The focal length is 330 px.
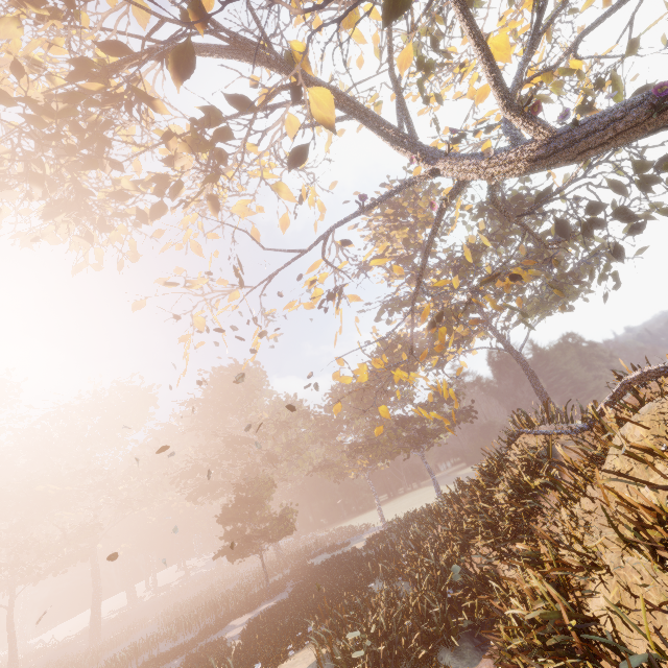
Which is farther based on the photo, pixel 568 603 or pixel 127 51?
pixel 127 51

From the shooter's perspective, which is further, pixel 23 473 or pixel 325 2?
pixel 23 473

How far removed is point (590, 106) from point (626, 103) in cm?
1054

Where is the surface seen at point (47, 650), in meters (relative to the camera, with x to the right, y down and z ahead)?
(-44.04, 48.70, 51.34)

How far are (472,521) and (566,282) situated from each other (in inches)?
1042

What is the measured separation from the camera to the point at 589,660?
5.07m

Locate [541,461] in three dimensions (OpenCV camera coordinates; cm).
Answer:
(705, 435, 1136)

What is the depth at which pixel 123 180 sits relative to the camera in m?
14.6

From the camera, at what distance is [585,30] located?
12445mm

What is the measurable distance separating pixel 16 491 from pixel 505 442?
183 ft

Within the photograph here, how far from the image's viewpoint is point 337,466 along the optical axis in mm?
46375

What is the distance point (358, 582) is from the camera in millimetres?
18125

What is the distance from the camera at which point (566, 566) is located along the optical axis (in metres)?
6.31

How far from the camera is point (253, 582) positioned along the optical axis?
40.1 meters

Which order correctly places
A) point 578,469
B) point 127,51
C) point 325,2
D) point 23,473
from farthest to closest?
point 23,473 → point 127,51 → point 578,469 → point 325,2

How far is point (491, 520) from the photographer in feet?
41.5

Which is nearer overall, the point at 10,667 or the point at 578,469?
the point at 578,469

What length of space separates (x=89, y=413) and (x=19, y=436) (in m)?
8.21

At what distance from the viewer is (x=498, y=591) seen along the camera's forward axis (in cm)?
1071

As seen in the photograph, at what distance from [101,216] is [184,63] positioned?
1000 cm

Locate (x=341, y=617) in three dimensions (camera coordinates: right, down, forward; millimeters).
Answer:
(315, 11408, 13445)

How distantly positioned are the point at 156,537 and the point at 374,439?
57584mm

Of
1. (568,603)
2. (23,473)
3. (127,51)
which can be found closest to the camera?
(568,603)
